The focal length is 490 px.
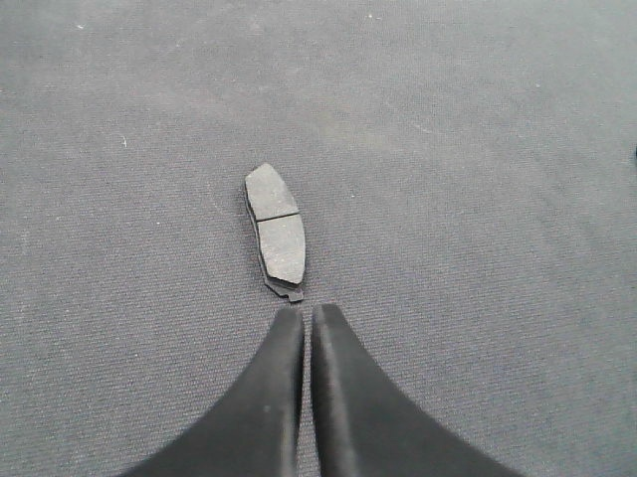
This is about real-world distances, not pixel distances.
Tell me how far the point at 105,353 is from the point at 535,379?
277 mm

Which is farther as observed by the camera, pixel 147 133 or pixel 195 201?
pixel 147 133

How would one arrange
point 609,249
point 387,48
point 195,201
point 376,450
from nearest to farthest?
point 376,450 → point 195,201 → point 609,249 → point 387,48

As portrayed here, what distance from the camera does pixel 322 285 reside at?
345 millimetres

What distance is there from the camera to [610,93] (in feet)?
1.605

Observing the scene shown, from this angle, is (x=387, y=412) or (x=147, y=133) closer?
(x=387, y=412)

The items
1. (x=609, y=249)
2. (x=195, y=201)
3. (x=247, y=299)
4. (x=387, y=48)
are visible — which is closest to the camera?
(x=247, y=299)

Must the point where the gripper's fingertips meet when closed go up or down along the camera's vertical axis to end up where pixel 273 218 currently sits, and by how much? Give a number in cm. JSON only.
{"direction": "up", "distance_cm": 2.9}

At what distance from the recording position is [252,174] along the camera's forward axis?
1.221ft

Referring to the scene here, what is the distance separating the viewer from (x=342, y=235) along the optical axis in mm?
368

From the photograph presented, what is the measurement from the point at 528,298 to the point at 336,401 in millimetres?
324

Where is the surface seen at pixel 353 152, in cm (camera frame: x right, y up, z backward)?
(3.9, 5.3, -41.1)

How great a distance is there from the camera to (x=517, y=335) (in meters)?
0.343

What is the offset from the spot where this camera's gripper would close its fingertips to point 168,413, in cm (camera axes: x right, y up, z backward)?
(-8.1, -8.5, -16.9)

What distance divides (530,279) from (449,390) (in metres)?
0.110

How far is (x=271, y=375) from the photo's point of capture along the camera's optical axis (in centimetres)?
8.5

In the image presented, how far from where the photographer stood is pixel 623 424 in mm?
321

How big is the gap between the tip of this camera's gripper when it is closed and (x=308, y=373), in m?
0.181

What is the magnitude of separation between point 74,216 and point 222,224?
0.334 ft

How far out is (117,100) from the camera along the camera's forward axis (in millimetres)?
407

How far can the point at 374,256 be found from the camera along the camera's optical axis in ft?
1.188

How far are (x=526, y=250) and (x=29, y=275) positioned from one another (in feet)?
1.155

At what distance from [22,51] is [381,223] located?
13.22 inches

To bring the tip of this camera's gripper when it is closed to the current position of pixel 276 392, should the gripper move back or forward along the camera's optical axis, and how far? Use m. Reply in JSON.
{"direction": "back", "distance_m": 0.041}

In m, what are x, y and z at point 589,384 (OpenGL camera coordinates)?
(0.189, -0.112, -0.332)

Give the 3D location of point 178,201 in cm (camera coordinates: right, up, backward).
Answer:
(-9.4, 1.1, -36.4)

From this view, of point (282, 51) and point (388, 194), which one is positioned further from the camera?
point (282, 51)
